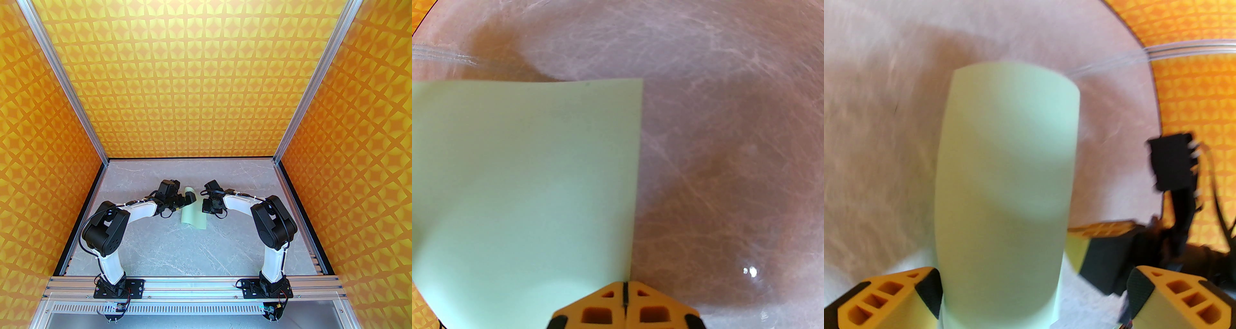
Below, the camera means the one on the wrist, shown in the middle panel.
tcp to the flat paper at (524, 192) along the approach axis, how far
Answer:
The axial distance from the jaws to the flat paper at (524, 192) is 2.8 cm.
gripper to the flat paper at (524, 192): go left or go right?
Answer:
With respect to the fingers, the flat paper at (524, 192) is located on the left.
